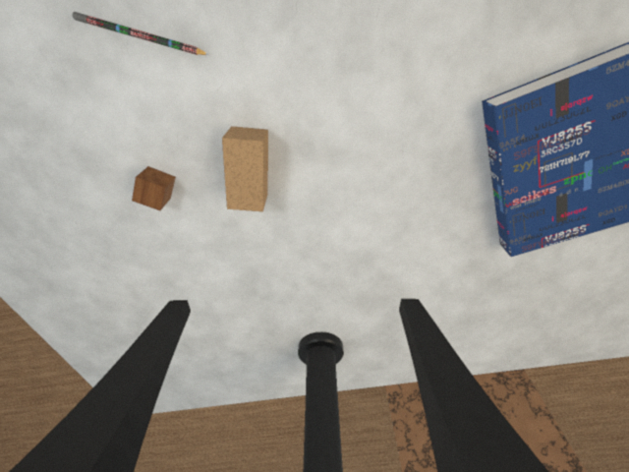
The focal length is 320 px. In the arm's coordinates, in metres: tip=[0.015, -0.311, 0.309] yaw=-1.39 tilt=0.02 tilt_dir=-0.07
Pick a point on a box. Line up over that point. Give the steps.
Box: pixel (246, 168)
Where the gripper would land: (307, 117)
Error right in the picture ≈ -0.074 m
Error up in the picture ≈ -0.047 m
Picture right, in the arm's axes = (cos(yaw), sin(yaw)) = (cos(-1.39), sin(-1.39)) = (0.180, -0.984)
Picture up, in the arm's axes = (-sin(yaw), cos(yaw)) = (0.984, 0.180)
Move = error right * picture right + error up * picture up = -0.074 * (0.180, -0.984) + (-0.047) * (0.984, 0.180) = (-0.060, 0.064) m
Target = tip + move = (0.015, -0.311) + (-0.060, 0.064) = (-0.045, -0.247) m
Distance to move = sqrt((-0.060)^2 + 0.064^2) = 0.088 m
Lined up already (within 0.02 m)? 0.088 >= 0.02, so no
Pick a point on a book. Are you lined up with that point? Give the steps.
Book: pixel (561, 153)
Where the gripper would land: (307, 117)
Error right in the picture ≈ 0.309 m
Error up in the picture ≈ -0.040 m
Picture right, in the arm's axes = (cos(yaw), sin(yaw)) = (cos(-1.39), sin(-1.39)) = (0.180, -0.984)
Picture up, in the arm's axes = (-sin(yaw), cos(yaw)) = (0.984, 0.180)
Move = error right * picture right + error up * picture up = 0.309 * (0.180, -0.984) + (-0.040) * (0.984, 0.180) = (0.016, -0.311) m
Target = tip + move = (0.015, -0.311) + (0.016, -0.311) = (0.031, -0.622) m
Distance to move = sqrt(0.016^2 + (-0.311)^2) = 0.311 m
Lined up (within 0.02 m)? 0.311 >= 0.02, so no
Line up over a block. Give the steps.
Block: pixel (153, 188)
Where the gripper would land: (307, 117)
Error right in the picture ≈ -0.199 m
Error up in the picture ≈ -0.076 m
Picture right, in the arm's axes = (cos(yaw), sin(yaw)) = (cos(-1.39), sin(-1.39)) = (0.180, -0.984)
Picture up, in the arm's axes = (-sin(yaw), cos(yaw)) = (0.984, 0.180)
Move = error right * picture right + error up * picture up = -0.199 * (0.180, -0.984) + (-0.076) * (0.984, 0.180) = (-0.111, 0.182) m
Target = tip + move = (0.015, -0.311) + (-0.111, 0.182) = (-0.096, -0.129) m
Distance to move = sqrt((-0.111)^2 + 0.182^2) = 0.213 m
Lined up already (within 0.02 m)? 0.213 >= 0.02, so no
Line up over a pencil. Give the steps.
Pencil: pixel (138, 33)
Where the gripper would land: (307, 117)
Error right in the picture ≈ -0.180 m
Error up in the picture ≈ 0.090 m
Picture right, in the arm's axes = (cos(yaw), sin(yaw)) = (cos(-1.39), sin(-1.39)) = (0.180, -0.984)
Picture up, in the arm's axes = (-sin(yaw), cos(yaw)) = (0.984, 0.180)
Move = error right * picture right + error up * picture up = -0.180 * (0.180, -0.984) + 0.090 * (0.984, 0.180) = (0.056, 0.193) m
Target = tip + move = (0.015, -0.311) + (0.056, 0.193) = (0.071, -0.118) m
Distance to move = sqrt(0.056^2 + 0.193^2) = 0.201 m
Lined up already (within 0.02 m)? 0.201 >= 0.02, so no
